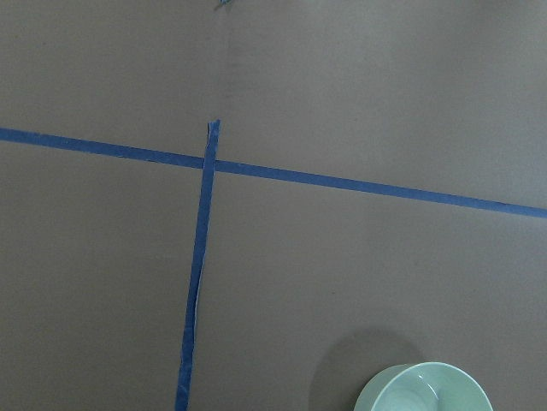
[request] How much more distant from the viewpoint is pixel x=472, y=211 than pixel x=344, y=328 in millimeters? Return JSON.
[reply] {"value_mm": 52}
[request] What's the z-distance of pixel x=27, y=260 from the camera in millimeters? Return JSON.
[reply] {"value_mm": 291}
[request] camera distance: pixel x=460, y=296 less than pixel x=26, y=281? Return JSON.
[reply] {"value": false}
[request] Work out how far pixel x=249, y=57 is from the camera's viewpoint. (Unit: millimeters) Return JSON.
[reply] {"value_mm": 361}
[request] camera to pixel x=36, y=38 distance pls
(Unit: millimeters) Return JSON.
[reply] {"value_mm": 318}
